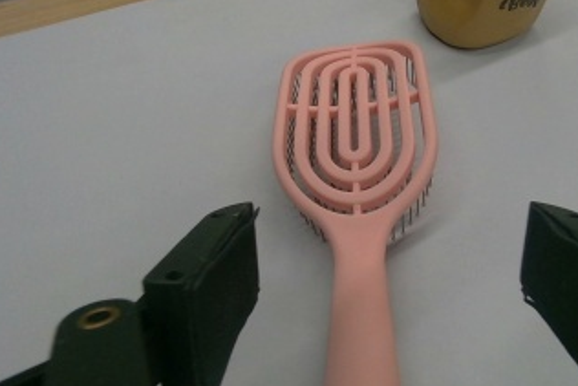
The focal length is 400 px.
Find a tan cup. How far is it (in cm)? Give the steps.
Location: (474, 15)
Opposite edges: (421, 16), (536, 16)
Size in pixels = 536 - 421 = 115 px
Real size ≈ 7.4 cm
Depth = focal length · real size / size in pixels = 400 · 7.4 / 115 = 25.7 cm
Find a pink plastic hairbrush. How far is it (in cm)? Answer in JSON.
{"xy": [355, 136], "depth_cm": 18.2}
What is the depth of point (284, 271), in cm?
17.8
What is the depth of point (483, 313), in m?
0.167
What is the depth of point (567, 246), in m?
0.081
